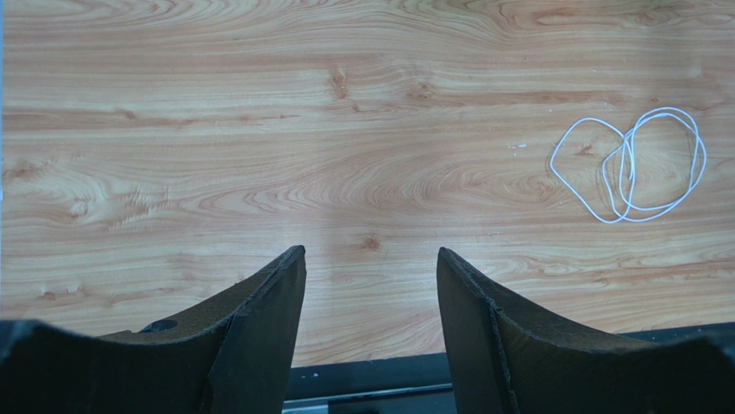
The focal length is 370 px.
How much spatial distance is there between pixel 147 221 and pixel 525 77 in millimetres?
425

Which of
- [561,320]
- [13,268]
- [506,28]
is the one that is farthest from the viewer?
[506,28]

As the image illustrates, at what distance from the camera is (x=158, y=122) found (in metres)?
0.37

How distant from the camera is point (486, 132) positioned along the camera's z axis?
1.328 ft

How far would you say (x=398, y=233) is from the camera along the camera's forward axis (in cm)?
38.5

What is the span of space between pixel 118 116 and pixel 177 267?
0.16m

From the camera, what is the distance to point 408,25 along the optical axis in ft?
1.33

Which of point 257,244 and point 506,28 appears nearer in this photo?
point 257,244

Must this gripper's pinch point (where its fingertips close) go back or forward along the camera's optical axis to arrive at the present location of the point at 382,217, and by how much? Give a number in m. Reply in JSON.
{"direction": "forward", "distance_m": 0.236}

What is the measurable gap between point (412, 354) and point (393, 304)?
5.5cm

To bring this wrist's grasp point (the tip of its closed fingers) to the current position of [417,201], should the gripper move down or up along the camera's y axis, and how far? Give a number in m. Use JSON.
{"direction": "up", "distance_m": 0.028}

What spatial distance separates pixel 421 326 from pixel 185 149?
29.7cm

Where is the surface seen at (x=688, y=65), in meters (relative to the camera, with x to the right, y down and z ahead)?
(0.376, -0.172, 0.439)

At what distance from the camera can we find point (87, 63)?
0.36 metres

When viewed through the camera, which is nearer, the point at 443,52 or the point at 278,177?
the point at 278,177

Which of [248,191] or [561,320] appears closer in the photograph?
[561,320]

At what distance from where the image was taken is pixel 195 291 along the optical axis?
0.36 meters

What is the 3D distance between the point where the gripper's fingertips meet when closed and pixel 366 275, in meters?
0.23

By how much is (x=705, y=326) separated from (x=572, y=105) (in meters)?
0.29

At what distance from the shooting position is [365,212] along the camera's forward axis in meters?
0.38

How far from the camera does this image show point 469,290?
0.324 ft

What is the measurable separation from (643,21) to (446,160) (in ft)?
0.99

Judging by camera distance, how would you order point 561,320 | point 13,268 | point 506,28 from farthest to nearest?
point 506,28
point 13,268
point 561,320

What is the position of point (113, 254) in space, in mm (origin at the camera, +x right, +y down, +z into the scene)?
(-250, 42, 354)

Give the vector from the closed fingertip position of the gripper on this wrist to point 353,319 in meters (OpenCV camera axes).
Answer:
(-0.019, 0.091, 0.224)

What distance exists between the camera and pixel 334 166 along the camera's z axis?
38.4 centimetres

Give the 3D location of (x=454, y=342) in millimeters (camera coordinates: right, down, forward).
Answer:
(25, 41, 114)
